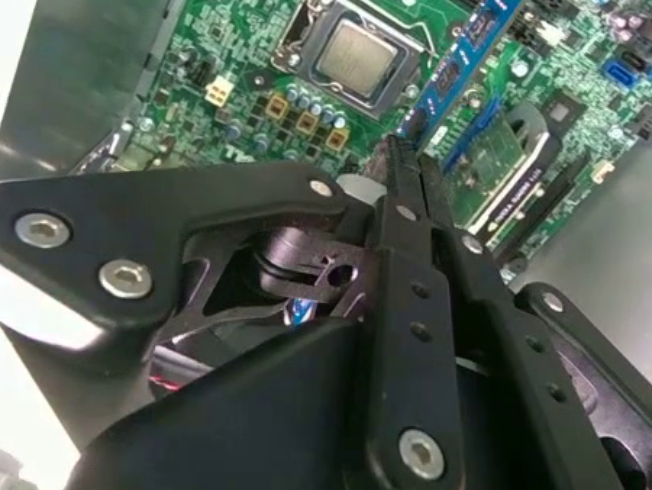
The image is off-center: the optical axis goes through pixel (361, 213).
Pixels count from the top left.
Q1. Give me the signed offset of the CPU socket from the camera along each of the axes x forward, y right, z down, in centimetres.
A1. 29.1, -1.0, -8.5

